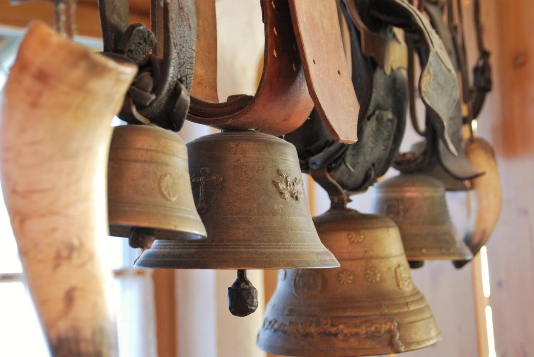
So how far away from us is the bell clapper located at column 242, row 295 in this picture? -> Depth: 91.2 centimetres.
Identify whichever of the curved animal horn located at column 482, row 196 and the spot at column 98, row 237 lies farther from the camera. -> Probably the curved animal horn located at column 482, row 196.
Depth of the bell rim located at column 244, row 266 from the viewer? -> The depth is 85.5 centimetres.
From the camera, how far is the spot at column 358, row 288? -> I'd say 109.3 centimetres.
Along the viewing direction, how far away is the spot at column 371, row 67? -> The camera is 111.9 centimetres from the spot at column 371, row 67.
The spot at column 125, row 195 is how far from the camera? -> 73.8 centimetres, roughly.
